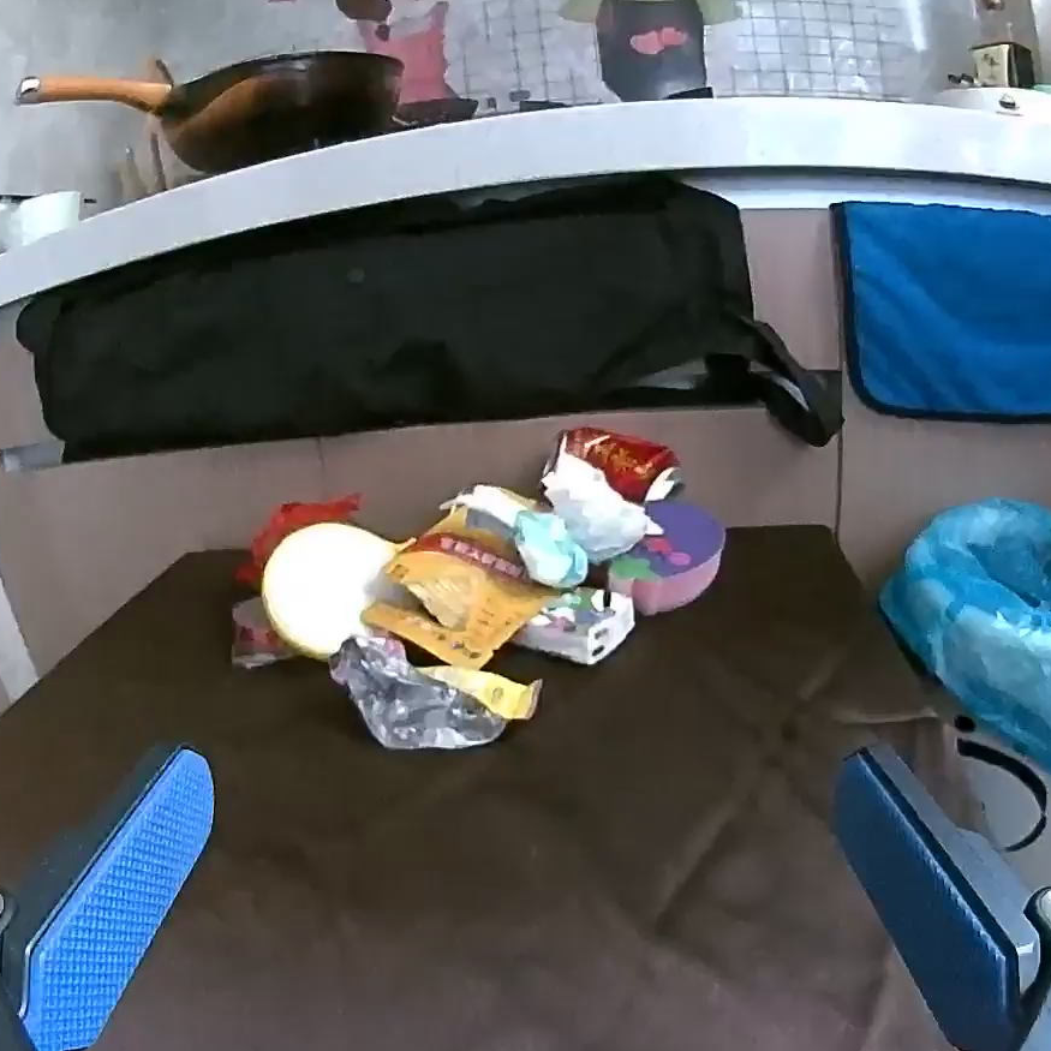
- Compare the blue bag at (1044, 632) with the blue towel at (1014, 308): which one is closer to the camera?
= blue bag
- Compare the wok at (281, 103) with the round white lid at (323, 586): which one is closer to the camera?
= round white lid
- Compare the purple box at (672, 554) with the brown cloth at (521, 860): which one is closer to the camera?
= brown cloth
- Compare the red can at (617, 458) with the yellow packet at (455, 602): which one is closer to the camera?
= yellow packet
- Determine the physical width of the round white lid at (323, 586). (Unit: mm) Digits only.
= 72
